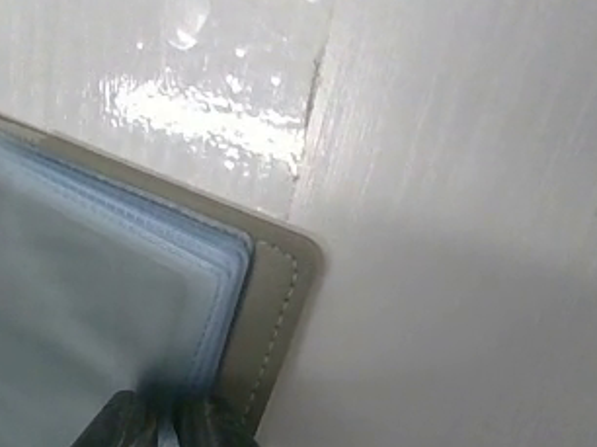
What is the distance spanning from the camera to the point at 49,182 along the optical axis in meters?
0.137

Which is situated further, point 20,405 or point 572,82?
point 20,405

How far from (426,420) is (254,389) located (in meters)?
0.033

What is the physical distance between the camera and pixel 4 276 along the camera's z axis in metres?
0.143

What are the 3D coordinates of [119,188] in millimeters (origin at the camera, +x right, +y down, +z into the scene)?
(-33, -6, 139)

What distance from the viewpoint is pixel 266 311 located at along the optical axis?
0.141 metres

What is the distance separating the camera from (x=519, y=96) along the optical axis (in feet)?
0.398

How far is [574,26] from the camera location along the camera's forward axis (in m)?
0.117

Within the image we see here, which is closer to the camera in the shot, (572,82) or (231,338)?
(572,82)

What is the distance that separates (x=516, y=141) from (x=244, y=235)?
48 mm

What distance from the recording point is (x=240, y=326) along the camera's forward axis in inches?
5.60

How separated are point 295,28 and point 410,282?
0.047m

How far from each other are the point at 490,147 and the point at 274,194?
0.036m

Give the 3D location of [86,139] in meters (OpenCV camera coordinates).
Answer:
(-0.040, -0.016, 0.141)

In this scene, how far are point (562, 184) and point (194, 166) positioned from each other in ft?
0.200

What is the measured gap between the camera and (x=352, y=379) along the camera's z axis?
0.469ft

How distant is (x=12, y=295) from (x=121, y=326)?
0.079 ft

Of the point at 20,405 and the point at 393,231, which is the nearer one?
the point at 393,231

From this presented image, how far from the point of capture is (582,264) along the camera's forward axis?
12.6cm

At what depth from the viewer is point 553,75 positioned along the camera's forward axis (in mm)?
119

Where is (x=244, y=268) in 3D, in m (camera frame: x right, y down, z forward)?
(-0.009, 0.008, 0.136)
